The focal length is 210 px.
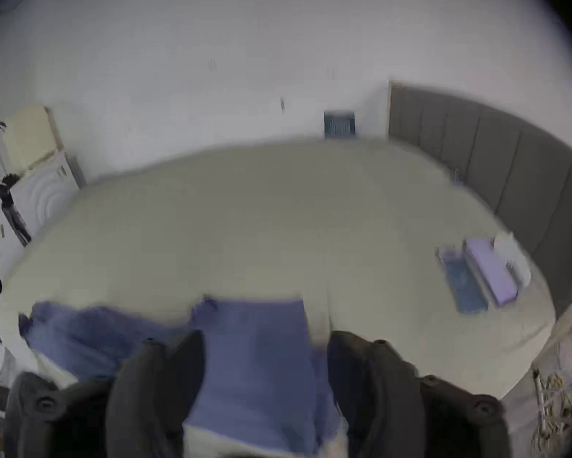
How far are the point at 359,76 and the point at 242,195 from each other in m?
0.95

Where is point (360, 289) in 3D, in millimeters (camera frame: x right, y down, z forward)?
(118, 92, 300)

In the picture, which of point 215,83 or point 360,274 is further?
point 215,83

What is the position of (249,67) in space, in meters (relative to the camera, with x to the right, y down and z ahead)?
(-0.166, -0.831, 0.839)

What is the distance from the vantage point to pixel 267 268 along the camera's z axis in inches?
13.69

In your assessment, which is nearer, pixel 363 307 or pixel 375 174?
pixel 363 307

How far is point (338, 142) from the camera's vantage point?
33.97 inches

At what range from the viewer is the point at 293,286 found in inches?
12.37

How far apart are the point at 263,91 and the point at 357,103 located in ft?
1.68

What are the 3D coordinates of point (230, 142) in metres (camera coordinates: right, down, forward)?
(-0.304, -0.498, 1.080)

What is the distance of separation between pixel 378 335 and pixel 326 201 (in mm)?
325

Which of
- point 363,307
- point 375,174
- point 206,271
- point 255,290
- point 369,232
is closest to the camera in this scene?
point 363,307

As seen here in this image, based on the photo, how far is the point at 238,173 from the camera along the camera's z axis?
67.7 cm

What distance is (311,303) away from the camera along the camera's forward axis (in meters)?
0.29

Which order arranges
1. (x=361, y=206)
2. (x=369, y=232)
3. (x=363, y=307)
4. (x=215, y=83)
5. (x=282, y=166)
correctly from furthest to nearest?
(x=215, y=83) > (x=282, y=166) > (x=361, y=206) > (x=369, y=232) > (x=363, y=307)

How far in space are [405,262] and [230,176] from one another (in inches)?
22.44

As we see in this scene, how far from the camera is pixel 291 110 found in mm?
996

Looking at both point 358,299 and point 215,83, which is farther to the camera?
point 215,83

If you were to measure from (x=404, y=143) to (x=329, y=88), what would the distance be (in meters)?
0.48

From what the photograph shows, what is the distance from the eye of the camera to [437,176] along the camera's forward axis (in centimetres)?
52.5

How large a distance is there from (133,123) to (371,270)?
1.43m

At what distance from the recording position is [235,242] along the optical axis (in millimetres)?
403

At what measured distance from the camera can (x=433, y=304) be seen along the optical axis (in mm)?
259
